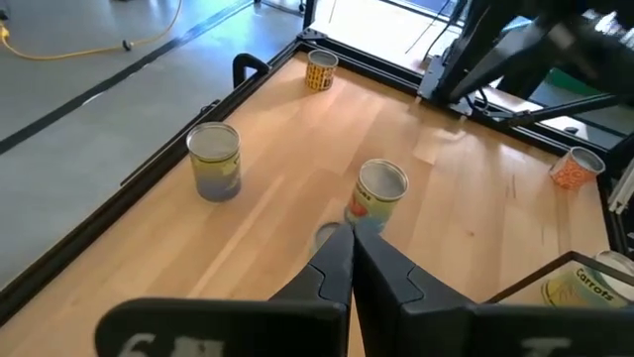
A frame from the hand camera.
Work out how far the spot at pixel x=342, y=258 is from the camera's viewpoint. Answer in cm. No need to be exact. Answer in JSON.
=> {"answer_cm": 8}
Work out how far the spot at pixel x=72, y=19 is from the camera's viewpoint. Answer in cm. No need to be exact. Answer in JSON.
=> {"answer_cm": 216}
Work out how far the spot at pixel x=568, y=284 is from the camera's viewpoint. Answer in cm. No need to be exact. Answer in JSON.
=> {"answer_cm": 44}
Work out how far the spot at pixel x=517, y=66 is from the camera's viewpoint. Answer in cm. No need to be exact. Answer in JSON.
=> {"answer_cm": 25}
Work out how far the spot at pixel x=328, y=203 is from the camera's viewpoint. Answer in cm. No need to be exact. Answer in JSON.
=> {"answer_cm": 51}
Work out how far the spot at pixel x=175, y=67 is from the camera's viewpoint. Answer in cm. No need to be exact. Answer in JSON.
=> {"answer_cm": 204}
